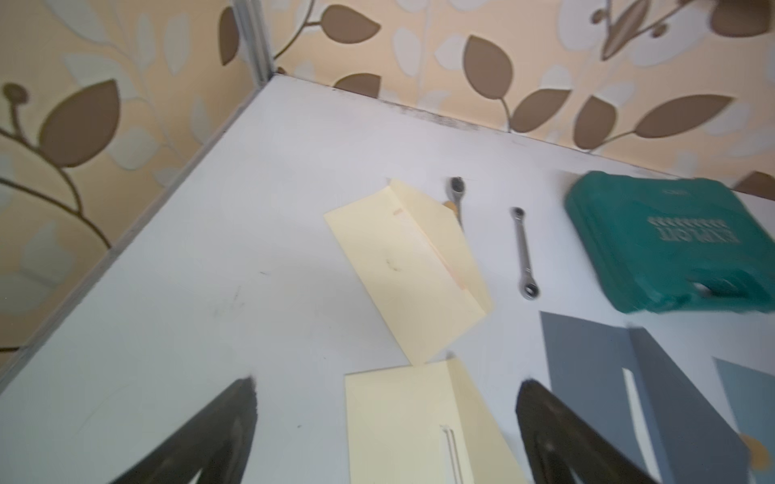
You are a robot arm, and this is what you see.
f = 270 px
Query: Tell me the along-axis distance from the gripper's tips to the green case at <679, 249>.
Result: around 9.4 inches
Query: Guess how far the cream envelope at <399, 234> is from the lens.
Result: around 14.7 inches
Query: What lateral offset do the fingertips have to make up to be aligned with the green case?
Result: right: 14.6 inches
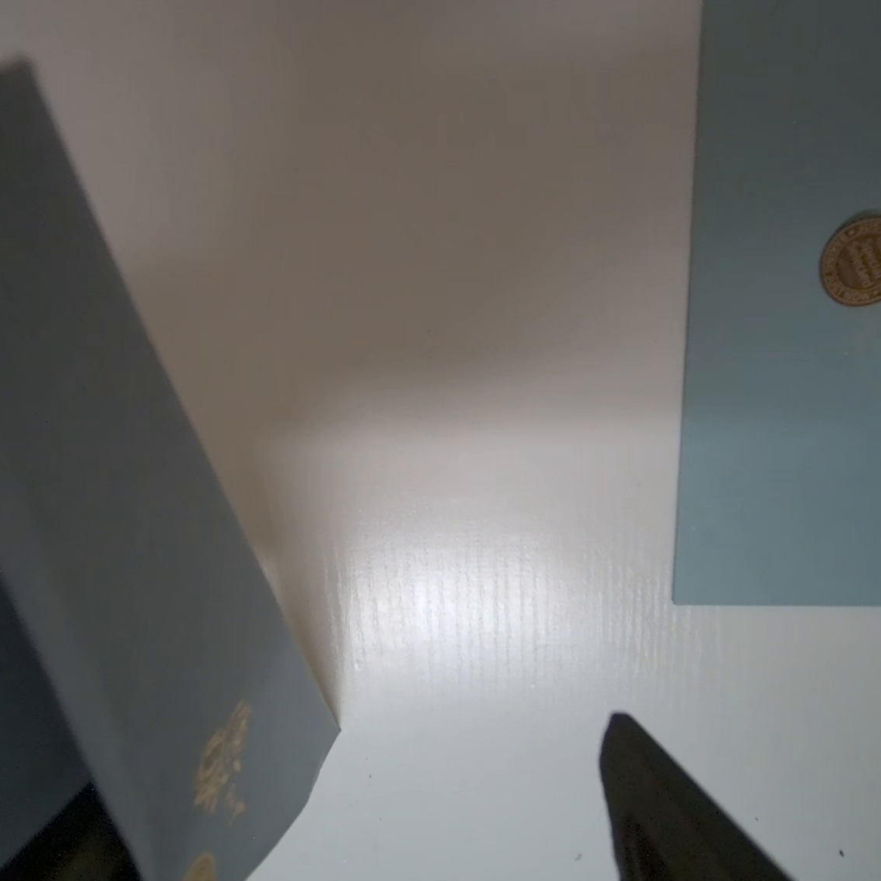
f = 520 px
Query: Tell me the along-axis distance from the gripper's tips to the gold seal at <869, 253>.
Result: around 4.8 inches
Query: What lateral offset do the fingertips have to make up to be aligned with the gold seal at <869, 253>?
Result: right: 6.3 inches
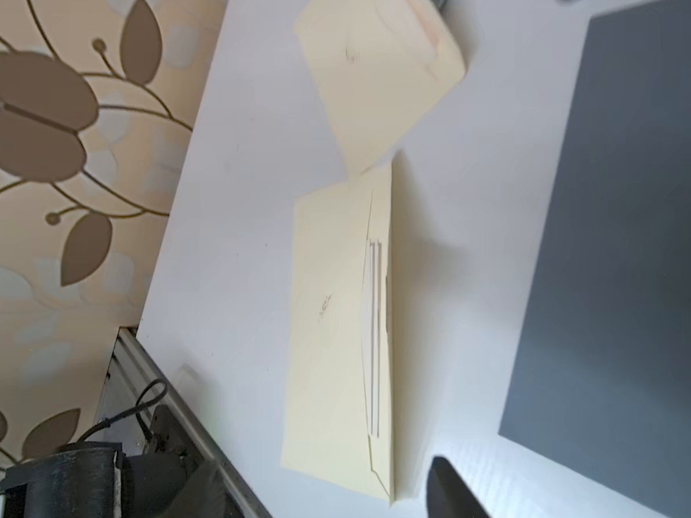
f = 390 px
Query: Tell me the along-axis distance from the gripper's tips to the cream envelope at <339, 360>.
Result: around 6.8 inches
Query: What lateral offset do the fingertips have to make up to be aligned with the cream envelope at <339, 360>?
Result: right: 0.5 inches
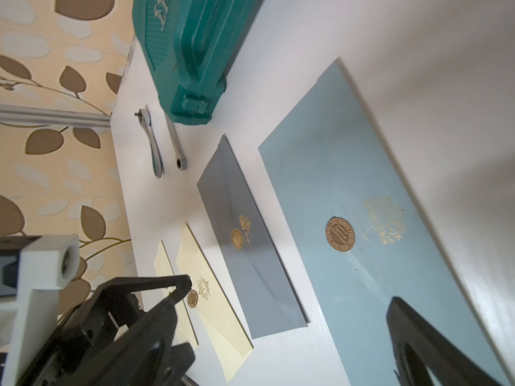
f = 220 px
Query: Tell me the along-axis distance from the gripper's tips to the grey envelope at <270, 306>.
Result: around 4.0 inches
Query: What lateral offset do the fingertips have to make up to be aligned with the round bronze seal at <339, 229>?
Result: right: 1.9 inches
